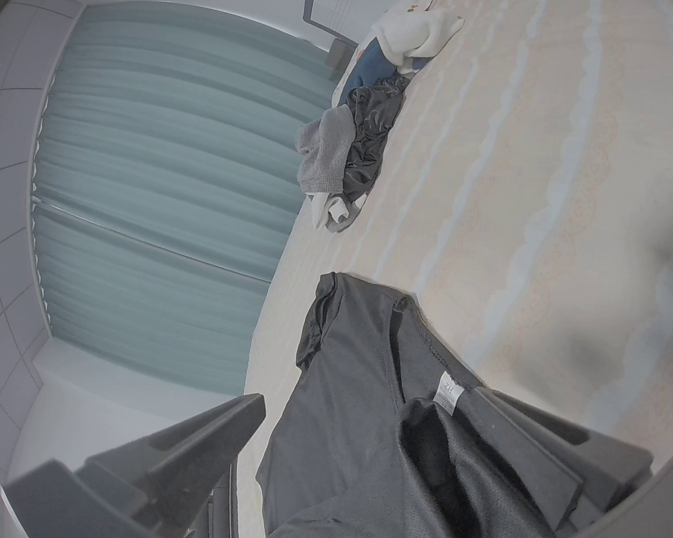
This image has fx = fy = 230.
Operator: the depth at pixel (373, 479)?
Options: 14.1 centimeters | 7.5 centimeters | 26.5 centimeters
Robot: 14.1 centimeters
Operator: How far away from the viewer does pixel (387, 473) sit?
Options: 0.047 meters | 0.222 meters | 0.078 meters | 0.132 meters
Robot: 0.132 meters
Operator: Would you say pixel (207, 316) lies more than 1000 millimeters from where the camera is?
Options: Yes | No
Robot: Yes
